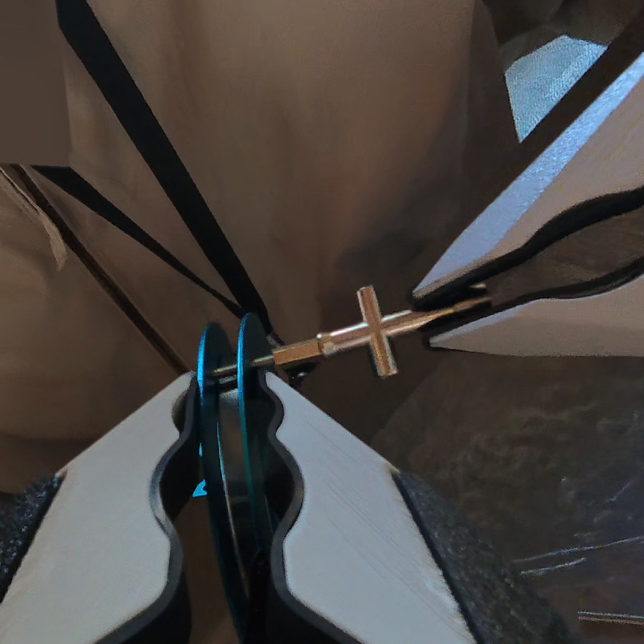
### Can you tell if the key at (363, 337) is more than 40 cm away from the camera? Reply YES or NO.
NO

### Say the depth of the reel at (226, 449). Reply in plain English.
Relative to the camera, the reel at (226, 449) sits at a depth of 12.0 cm.

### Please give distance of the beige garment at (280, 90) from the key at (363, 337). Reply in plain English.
A string stretched from the beige garment at (280, 90) to the key at (363, 337) would measure 18.6 cm.

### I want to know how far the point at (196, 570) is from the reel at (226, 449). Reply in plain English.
The distance separating the point at (196, 570) and the reel at (226, 449) is roughly 14.1 cm.

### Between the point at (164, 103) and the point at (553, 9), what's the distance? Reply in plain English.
In the real scene, the point at (164, 103) and the point at (553, 9) are separated by 26.0 cm, point to point.

